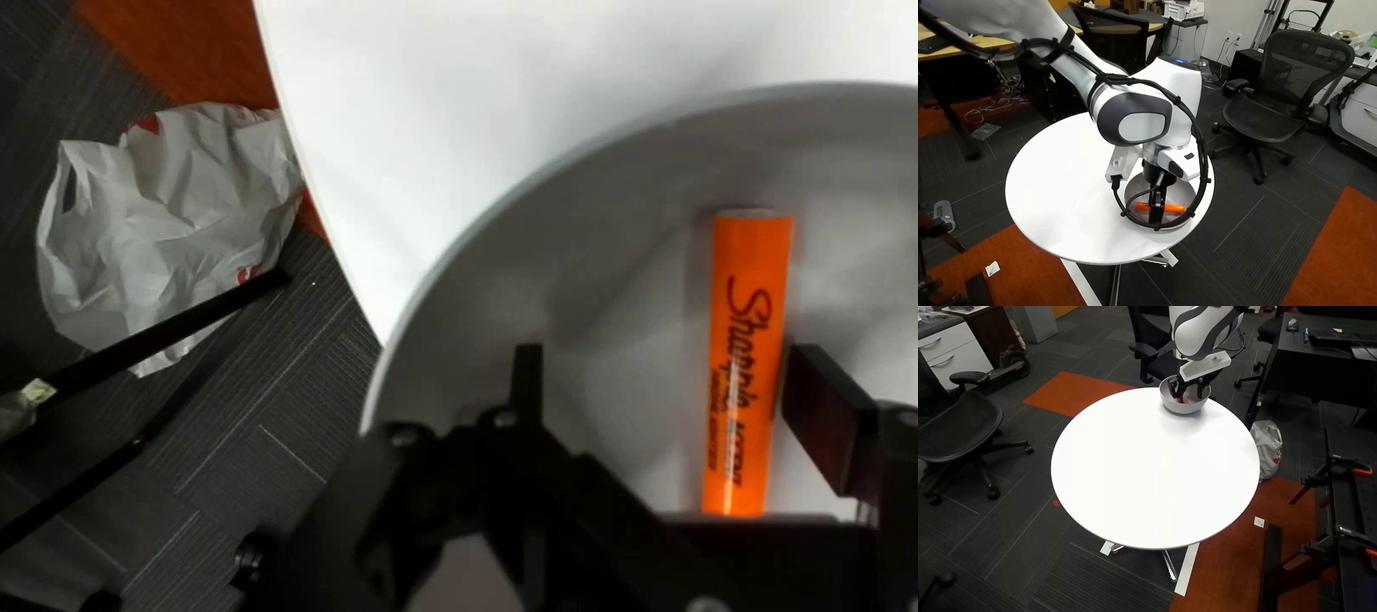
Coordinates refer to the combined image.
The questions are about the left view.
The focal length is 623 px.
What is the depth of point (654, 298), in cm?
16.9
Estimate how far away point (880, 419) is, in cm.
12.4
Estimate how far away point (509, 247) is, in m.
0.115
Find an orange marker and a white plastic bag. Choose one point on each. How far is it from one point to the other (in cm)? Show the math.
Orange marker: pixel (748, 340), depth ≈ 16.0 cm
White plastic bag: pixel (186, 221), depth ≈ 73.2 cm
Difference across the image ≈ 48.9 cm
Depth difference = 73.2 - 16.0 = 57.2 cm
Distance = √(difference across the image² + depth difference²) = √(48.9² + 57.2²) = 75.3 cm
